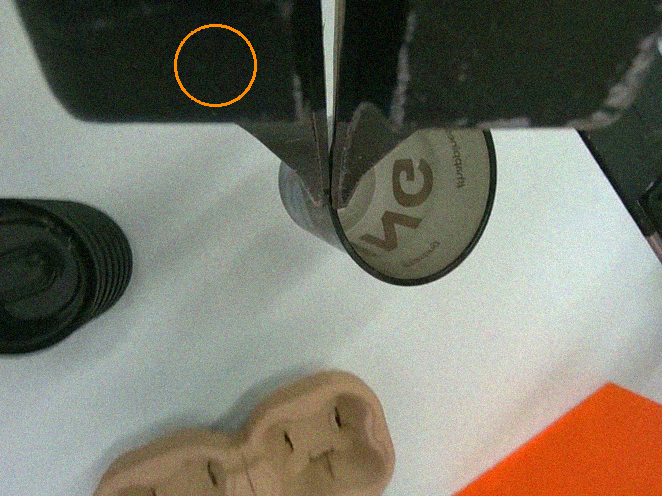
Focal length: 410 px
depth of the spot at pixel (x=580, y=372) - 0.417 m.
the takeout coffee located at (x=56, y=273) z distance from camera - 0.243 m.
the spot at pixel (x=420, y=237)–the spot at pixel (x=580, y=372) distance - 0.333 m.
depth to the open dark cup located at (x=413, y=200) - 0.217 m.
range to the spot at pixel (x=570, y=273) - 0.407 m.
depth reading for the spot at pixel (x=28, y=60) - 0.289 m.
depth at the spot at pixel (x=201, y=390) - 0.332 m.
